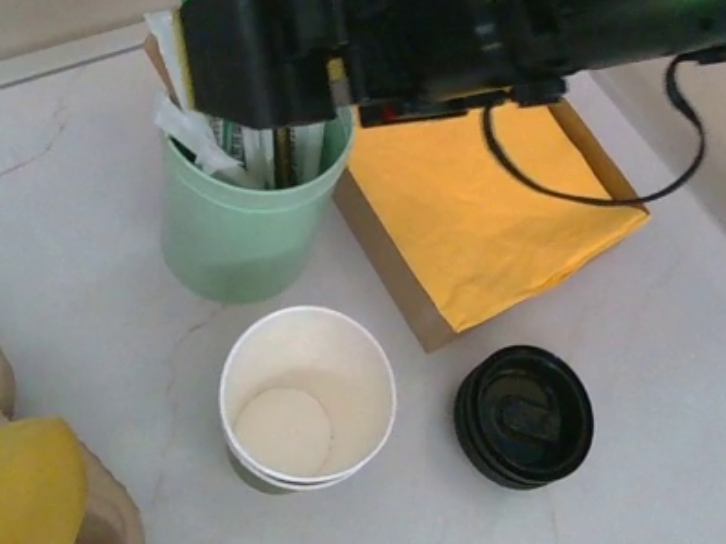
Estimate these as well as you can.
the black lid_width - 9.2 centimeters.
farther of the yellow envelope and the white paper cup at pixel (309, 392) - The yellow envelope.
